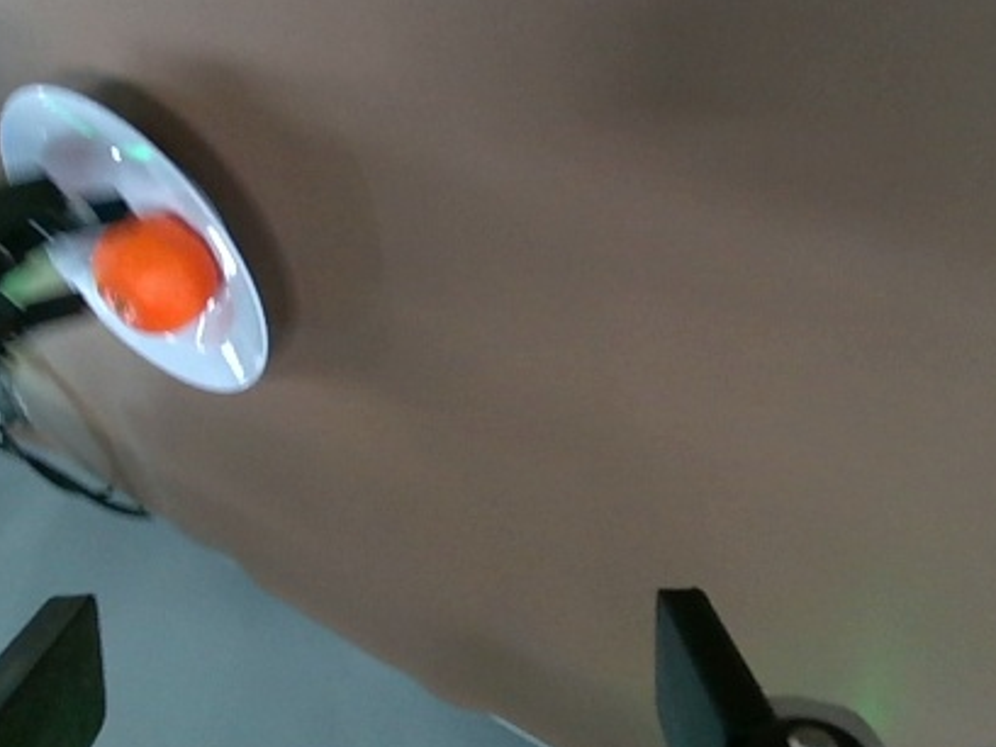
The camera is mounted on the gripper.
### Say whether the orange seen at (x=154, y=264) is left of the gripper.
yes

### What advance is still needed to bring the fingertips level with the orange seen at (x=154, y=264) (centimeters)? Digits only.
37.9

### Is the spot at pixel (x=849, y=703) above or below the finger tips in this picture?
below

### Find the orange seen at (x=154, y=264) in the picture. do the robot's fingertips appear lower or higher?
lower

